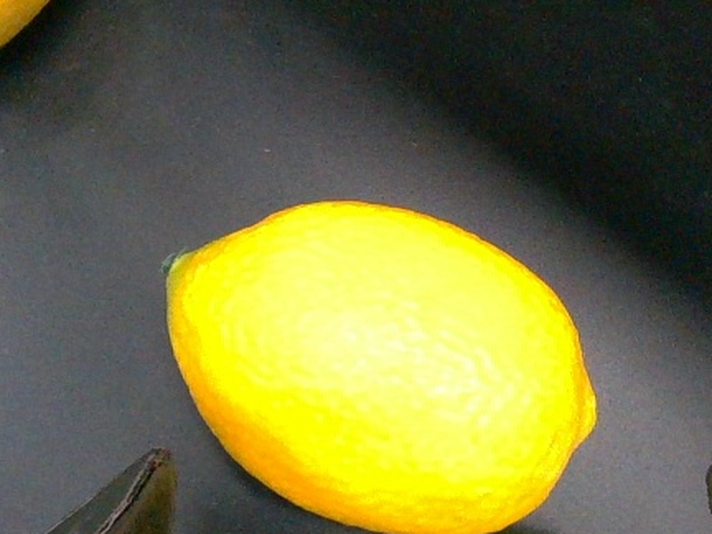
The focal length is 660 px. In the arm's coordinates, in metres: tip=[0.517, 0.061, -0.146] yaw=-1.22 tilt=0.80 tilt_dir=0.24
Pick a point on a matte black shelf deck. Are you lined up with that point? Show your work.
Matte black shelf deck: pixel (22, 252)
Going straight down, the gripper lands at: (413, 479)
Error right in the picture ≈ -0.096 m
Error up in the picture ≈ 0.058 m
Picture right, in the arm's axes = (cos(yaw), sin(yaw)) = (cos(-1.22), sin(-1.22)) = (0.344, -0.939)
Picture up, in the arm's axes = (-sin(yaw), cos(yaw)) = (0.939, 0.344)
Move = error right × picture right + error up × picture up = -0.096 × (0.344, -0.939) + 0.058 × (0.939, 0.344) = (0.021, 0.110) m
Target = tip + move = (0.517, 0.061) + (0.021, 0.110) = (0.538, 0.171) m
Distance to move = √(0.021² + 0.110²) = 0.112 m
Lined up (within 0.02 m)? 0.112 ≥ 0.02, so no
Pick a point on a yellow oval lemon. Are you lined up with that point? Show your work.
Yellow oval lemon: pixel (378, 366)
Going straight down, the gripper lands at: (413, 479)
Error right in the picture ≈ -0.007 m
Error up in the picture ≈ 0.019 m
Picture right, in the arm's axes = (cos(yaw), sin(yaw)) = (cos(-1.22), sin(-1.22)) = (0.344, -0.939)
Picture up, in the arm's axes = (-sin(yaw), cos(yaw)) = (0.939, 0.344)
Move = error right × picture right + error up × picture up = -0.007 × (0.344, -0.939) + 0.019 × (0.939, 0.344) = (0.015, 0.013) m
Target = tip + move = (0.517, 0.061) + (0.015, 0.013) = (0.532, 0.074) m
Distance to move = √(0.015² + 0.013²) = 0.01985 m
Lined up (within 0.02 m)? 0.01985 < 0.02, so yes
